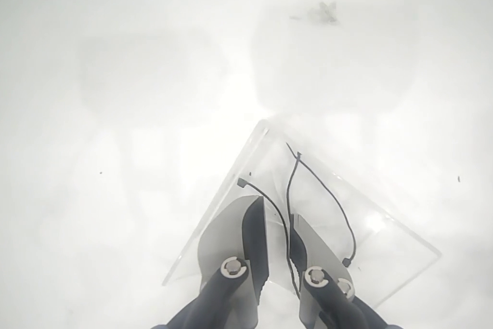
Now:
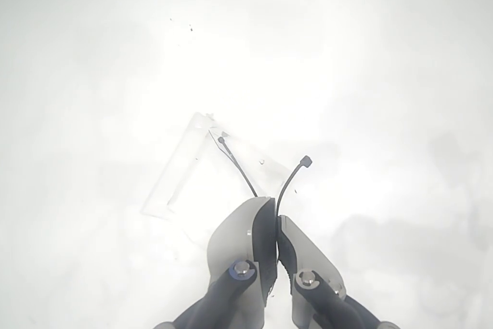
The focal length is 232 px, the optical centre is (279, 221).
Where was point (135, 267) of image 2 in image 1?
[185, 267]
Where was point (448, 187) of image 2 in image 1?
out of view
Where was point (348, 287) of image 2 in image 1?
[478, 314]
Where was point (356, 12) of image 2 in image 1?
out of view
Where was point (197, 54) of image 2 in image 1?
out of view
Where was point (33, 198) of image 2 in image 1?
[27, 164]
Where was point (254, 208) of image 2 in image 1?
moved
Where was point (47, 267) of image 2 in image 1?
[70, 257]
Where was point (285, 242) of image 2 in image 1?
moved
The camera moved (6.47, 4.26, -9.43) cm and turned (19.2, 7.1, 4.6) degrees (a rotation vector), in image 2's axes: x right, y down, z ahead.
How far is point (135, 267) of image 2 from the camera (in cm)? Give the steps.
In image 1: (185, 267)
Lens distortion: small
With the camera's turn undone = (185, 267) rotated by (-19.2, -7.1, -4.6) degrees = (140, 375)
Disparity in y = 375 - 267 = 108 px
Pixels from centre = 375 - 221 = 154 px
Depth = (focal length · move down - pixels from centre · move ahead) / disparity = (232 · 4.26 - 154 · (-9.43)) / 108 = (988.32 - (-1452.22)) / 108 = 2440.54 / 108 = 22.6 cm
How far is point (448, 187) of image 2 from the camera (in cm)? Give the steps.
In image 1: out of view, so can't triangulate
Depth ≈ 24.4 cm
